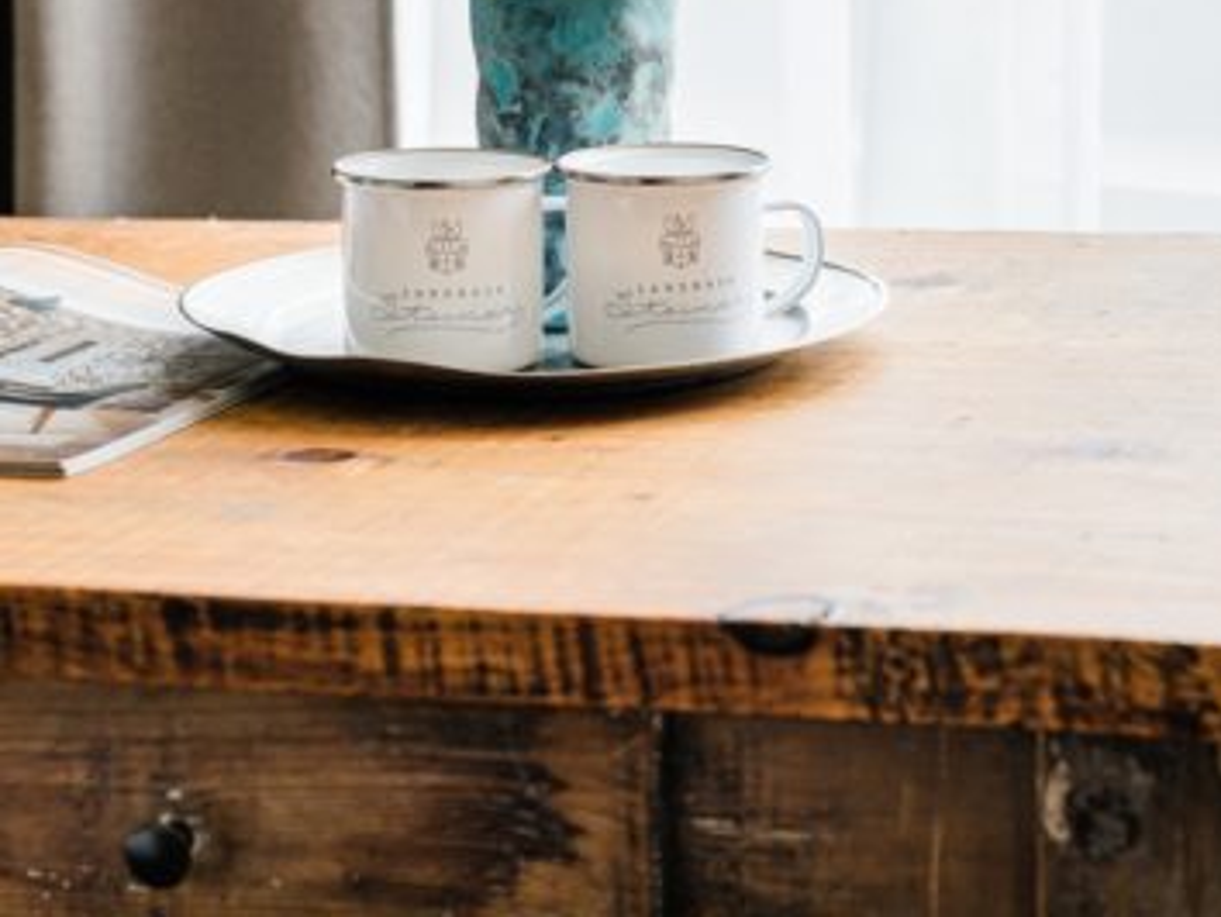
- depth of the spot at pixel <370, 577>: 144 cm
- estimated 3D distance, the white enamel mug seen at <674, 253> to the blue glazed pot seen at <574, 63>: 12 cm
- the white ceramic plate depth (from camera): 175 cm
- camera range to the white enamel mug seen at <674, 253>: 168 cm
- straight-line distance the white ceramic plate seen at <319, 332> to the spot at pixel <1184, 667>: 51 cm
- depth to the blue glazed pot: 176 cm
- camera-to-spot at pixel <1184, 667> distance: 137 cm
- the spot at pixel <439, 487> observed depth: 155 cm
